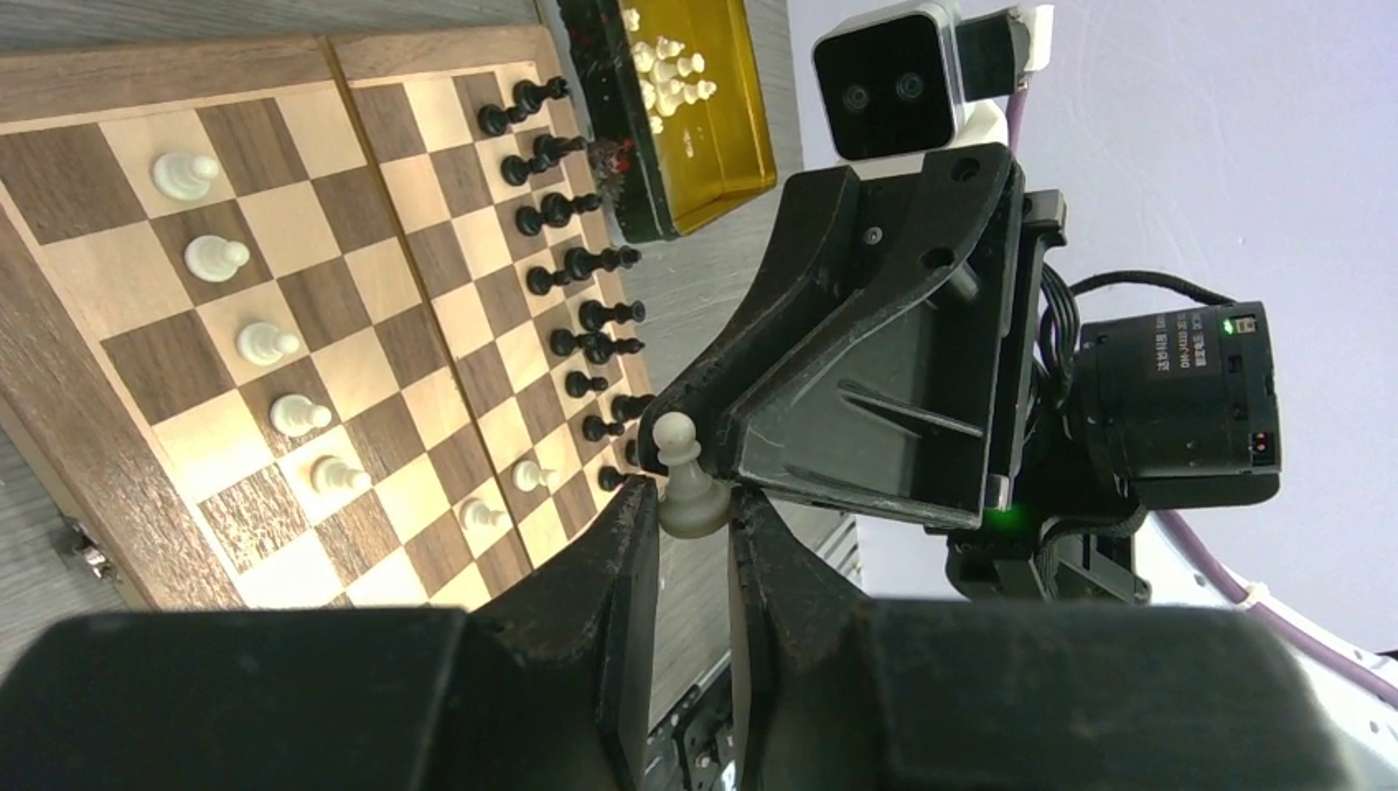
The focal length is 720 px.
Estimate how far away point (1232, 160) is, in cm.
59.4
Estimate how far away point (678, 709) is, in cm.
54.4
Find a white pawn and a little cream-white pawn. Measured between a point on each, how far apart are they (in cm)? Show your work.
White pawn: at (696, 498), depth ~ 13.9 cm
Little cream-white pawn: at (216, 256), depth ~ 24.2 cm
Gap in the image plane ~ 17.9 cm
Depth gap = 24.2 - 13.9 = 10.3 cm
Straight-line distance = sqrt(gap in the image plane**2 + depth gap**2) = sqrt(17.9**2 + 10.3**2) = 20.7 cm
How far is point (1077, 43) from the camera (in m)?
0.625
